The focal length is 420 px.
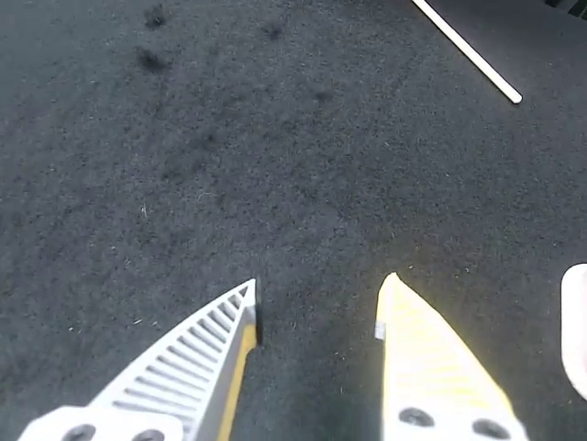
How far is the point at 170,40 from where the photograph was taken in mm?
280

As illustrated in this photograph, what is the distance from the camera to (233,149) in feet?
0.783

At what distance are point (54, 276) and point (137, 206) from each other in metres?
0.049

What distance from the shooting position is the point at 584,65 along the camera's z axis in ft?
1.049

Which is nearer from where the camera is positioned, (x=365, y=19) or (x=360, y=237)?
(x=360, y=237)

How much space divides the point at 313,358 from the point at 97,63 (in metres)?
0.217

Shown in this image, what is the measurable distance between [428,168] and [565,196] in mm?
83

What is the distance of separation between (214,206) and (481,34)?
255 millimetres

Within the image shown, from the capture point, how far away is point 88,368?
0.172 metres

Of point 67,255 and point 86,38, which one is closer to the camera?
point 67,255

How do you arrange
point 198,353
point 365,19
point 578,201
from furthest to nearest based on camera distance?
point 365,19
point 578,201
point 198,353

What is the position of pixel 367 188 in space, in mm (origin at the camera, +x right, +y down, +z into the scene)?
(47, -15, 235)

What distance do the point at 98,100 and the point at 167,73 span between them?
1.78 inches

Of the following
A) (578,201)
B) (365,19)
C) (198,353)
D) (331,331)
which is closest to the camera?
(198,353)

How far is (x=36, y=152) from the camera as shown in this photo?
0.222 m

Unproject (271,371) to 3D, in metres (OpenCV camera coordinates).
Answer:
(-0.005, 0.067, 0.179)

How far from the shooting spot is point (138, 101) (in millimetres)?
248

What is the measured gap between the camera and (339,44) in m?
0.298

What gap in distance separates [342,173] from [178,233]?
3.84 inches

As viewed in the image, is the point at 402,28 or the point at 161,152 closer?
the point at 161,152

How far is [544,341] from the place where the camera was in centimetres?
20.1

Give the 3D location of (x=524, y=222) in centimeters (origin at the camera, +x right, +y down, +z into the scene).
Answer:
(13.5, 0.4, 23.6)

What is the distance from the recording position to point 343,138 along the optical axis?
25.3cm
